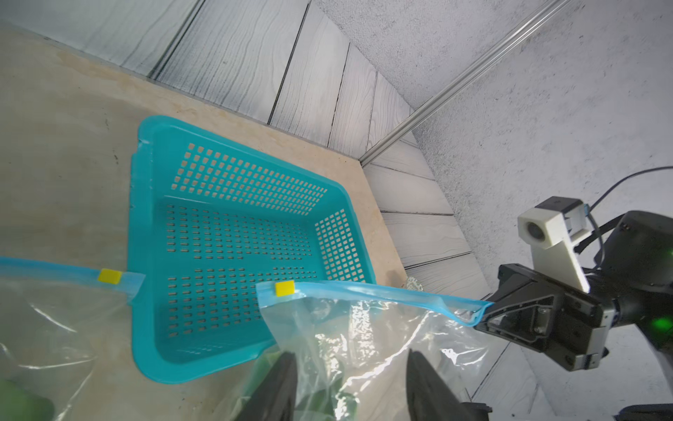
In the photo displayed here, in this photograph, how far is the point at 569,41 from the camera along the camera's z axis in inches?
23.28

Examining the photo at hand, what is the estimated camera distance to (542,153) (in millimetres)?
627

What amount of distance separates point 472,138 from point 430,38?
295 millimetres

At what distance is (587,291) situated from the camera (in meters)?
0.224

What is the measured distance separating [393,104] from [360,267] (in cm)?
51.1

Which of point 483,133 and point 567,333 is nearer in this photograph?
point 567,333

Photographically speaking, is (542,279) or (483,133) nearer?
(542,279)

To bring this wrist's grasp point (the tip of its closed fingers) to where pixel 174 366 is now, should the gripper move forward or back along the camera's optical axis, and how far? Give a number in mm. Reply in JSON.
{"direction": "forward", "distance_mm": 86}

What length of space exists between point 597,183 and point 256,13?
0.817m

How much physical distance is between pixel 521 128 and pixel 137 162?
2.730 ft

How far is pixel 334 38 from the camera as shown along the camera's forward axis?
48.9cm

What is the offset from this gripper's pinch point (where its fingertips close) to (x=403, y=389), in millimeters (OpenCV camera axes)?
(42, 62, 75)

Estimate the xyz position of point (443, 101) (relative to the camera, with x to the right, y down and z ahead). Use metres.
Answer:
(0.312, -0.358, 0.740)

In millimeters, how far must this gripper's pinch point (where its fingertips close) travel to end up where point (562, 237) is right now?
233

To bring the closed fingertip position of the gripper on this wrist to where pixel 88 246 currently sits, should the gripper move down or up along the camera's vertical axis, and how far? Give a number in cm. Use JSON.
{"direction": "up", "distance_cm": 2.8}

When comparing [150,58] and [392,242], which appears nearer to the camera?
[150,58]

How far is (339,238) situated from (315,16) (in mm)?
400

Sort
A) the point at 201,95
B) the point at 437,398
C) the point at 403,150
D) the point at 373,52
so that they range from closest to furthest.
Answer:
the point at 437,398 → the point at 201,95 → the point at 373,52 → the point at 403,150

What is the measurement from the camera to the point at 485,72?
27.47 inches

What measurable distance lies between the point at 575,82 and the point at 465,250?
18.92 inches

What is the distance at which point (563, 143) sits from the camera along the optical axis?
0.602 metres

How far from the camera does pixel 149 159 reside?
0.755ft

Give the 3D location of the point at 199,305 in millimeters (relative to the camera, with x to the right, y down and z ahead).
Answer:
(-189, 100, 305)

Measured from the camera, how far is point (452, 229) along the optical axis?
0.756m

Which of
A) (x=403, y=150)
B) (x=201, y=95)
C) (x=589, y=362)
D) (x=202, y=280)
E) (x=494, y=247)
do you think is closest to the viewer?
(x=589, y=362)

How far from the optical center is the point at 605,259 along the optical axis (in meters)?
0.247

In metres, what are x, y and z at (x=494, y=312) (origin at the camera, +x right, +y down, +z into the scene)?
(0.148, 0.082, 0.233)
